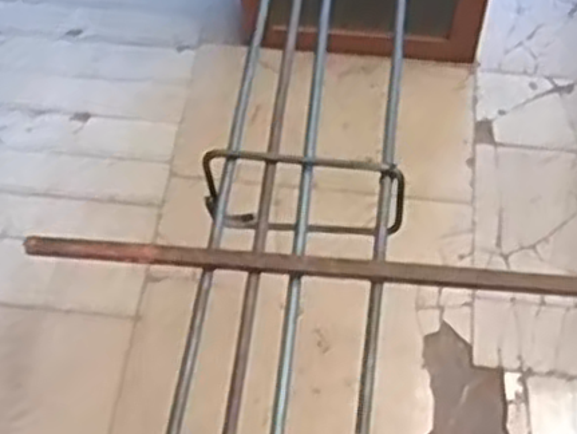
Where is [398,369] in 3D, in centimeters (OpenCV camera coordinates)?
(19.4, 26.8, 154.3)

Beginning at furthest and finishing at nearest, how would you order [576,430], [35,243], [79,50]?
[79,50] > [576,430] > [35,243]

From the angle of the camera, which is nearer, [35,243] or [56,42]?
[35,243]

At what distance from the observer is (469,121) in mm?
1872

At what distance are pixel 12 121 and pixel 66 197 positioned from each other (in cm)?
22.9

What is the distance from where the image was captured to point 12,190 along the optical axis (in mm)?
1820

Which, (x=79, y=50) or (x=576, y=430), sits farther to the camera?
(x=79, y=50)

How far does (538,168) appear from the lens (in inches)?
71.00

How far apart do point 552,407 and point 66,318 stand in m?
0.87

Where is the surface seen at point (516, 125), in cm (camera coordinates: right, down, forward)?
(48.8, -19.6, 186.4)

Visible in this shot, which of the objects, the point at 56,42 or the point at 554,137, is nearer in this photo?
the point at 554,137

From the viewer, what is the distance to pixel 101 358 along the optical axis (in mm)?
1516

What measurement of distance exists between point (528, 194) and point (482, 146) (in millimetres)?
144

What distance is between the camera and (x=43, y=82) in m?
2.02

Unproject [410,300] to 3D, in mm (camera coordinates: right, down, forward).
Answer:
(224, 154, 1608)

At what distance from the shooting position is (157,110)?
1.96 meters

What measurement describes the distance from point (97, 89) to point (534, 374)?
112.6 centimetres

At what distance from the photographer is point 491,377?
5.090 feet

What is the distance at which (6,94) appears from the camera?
199.1 centimetres

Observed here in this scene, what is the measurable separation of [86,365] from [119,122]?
23.46 inches

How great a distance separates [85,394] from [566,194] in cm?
100.1

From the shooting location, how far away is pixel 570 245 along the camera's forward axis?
5.606 ft

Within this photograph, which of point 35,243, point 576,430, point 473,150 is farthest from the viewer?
point 473,150
